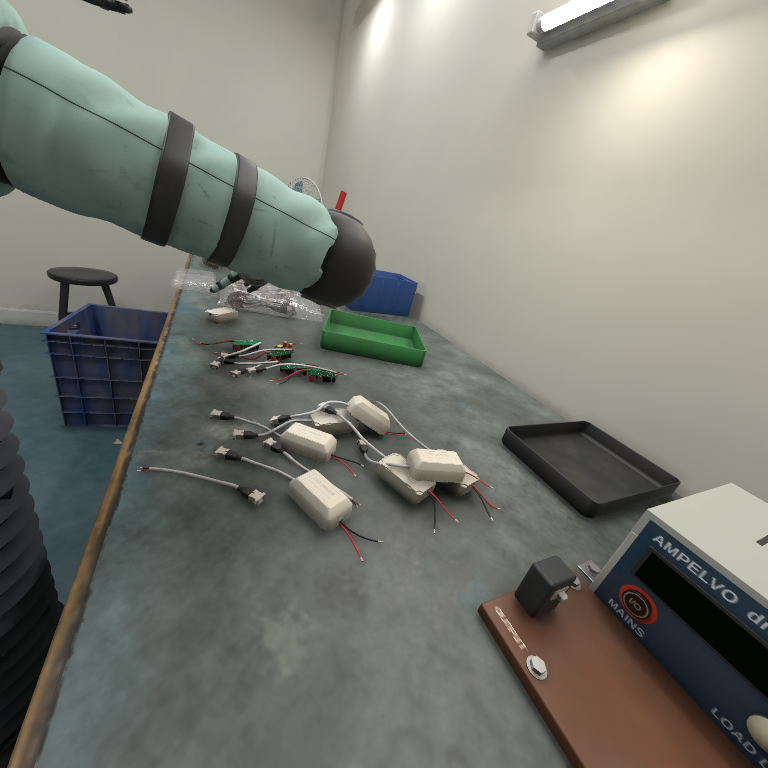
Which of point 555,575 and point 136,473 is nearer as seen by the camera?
point 555,575

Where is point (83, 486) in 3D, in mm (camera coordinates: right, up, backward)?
(-1051, -359, -1167)

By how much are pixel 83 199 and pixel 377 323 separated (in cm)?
73.8

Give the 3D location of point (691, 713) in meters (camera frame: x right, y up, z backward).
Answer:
(0.223, -0.239, -0.242)

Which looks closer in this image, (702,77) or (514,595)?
(514,595)

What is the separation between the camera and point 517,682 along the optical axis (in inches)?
9.66

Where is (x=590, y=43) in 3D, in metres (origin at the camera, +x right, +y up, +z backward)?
(0.422, 0.696, -0.682)

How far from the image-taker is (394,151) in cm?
142.2

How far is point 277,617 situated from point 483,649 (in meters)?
0.161

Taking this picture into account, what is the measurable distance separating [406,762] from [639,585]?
226mm

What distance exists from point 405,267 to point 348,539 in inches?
46.88

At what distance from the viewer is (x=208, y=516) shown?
0.311m

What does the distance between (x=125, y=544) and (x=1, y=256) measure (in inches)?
106.31

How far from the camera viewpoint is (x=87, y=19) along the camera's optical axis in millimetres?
1637

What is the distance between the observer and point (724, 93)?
50.2 cm

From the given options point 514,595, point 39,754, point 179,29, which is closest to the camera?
point 39,754

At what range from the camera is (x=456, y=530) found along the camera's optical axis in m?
0.363

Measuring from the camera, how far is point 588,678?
247 millimetres

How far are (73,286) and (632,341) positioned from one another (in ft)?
9.425

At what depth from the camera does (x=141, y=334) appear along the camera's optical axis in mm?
1653

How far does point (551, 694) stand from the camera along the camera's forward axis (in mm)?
233

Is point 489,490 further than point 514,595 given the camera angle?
Yes

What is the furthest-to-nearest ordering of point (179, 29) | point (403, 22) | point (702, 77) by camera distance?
point (179, 29)
point (403, 22)
point (702, 77)
